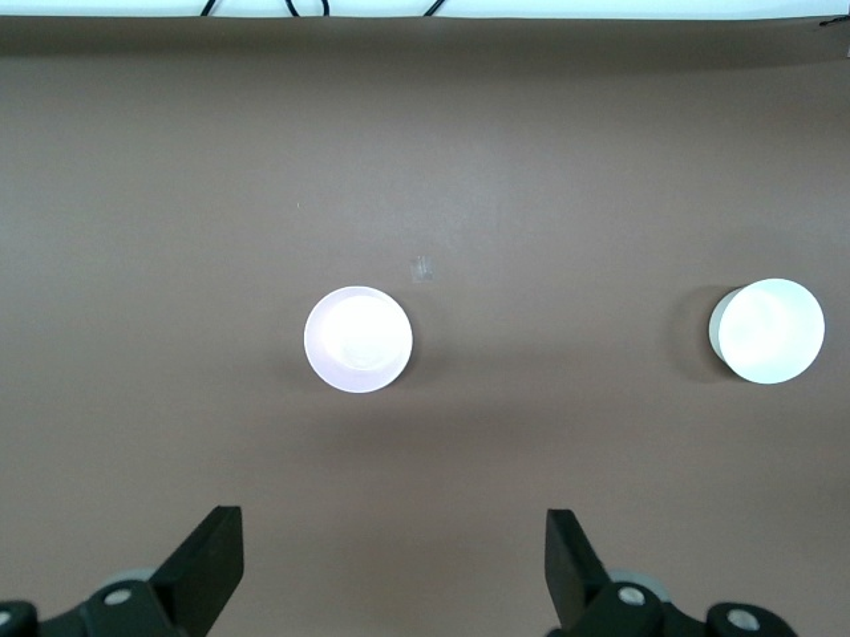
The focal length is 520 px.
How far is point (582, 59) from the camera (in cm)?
57.8
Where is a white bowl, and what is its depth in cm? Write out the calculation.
Location: (768, 332)
Edges: (716, 353), (822, 311)
Size in the image = √((822 − 716)² + (353 − 311)²) = 114 px
True size ≈ 12.2 cm
Depth = focal length × true size / size in the image = 520 × 12.2 / 114 = 55.6 cm
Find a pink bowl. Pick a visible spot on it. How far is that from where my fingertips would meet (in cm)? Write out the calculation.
Where the fingertips would meet: at (396, 518), depth ≈ 16.4 cm
Pink bowl: at (357, 340), depth ≈ 60.7 cm
Forward = object depth − fingertip depth = 60.7 − 16.4 = 44.3 cm
Right of the fingertips ≈ -7.3 cm
Down from the fingertips ≈ -4.3 cm
Straight-line distance = √(forward² + right² + down²) = √(44.3² + (-7.3)² + (-4.3)²) = 45.1 cm
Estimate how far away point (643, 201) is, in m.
0.594
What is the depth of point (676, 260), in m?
0.600
